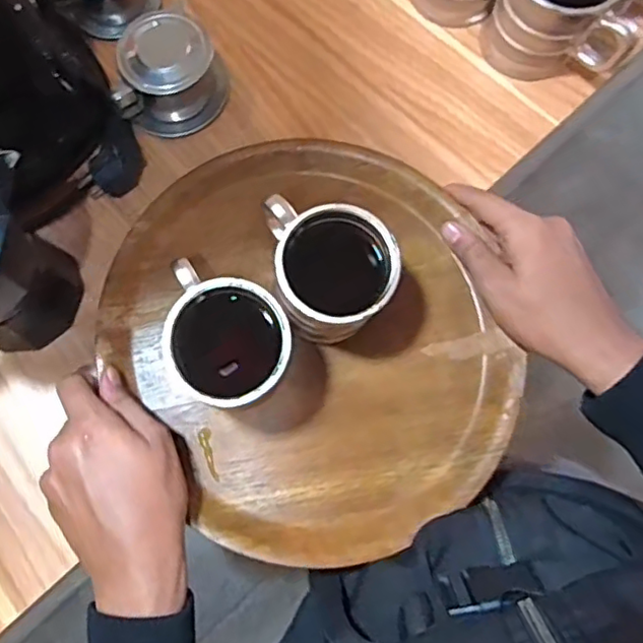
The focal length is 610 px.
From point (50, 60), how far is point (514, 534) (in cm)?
42.6

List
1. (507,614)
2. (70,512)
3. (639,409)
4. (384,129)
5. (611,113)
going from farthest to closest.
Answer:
1. (611,113)
2. (384,129)
3. (639,409)
4. (70,512)
5. (507,614)

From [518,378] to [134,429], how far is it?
0.860ft

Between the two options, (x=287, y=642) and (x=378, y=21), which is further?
(x=378, y=21)

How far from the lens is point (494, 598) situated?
363mm

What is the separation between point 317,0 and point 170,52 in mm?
163

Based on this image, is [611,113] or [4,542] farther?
[611,113]

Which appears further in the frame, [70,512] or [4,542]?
[4,542]

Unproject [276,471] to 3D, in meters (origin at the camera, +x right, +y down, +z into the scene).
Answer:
(-0.034, 0.101, 0.439)

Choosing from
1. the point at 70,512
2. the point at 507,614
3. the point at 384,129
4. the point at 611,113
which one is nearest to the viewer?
the point at 507,614

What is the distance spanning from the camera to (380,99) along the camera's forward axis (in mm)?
500

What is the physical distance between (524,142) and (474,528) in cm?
29.5

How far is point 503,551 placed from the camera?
0.39 m

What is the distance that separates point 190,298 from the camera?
0.36 meters

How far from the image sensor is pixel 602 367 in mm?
411

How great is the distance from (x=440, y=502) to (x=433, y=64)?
1.130 feet

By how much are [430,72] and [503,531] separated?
35.1 cm

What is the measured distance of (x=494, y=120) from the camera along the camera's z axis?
1.668ft

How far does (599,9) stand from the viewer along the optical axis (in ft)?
1.48

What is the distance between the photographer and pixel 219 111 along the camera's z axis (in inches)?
19.17

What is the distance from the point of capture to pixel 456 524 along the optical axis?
1.341ft

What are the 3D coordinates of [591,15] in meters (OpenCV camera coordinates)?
(0.195, -0.226, 0.454)

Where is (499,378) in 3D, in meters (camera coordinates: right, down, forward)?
(0.119, 0.036, 0.458)
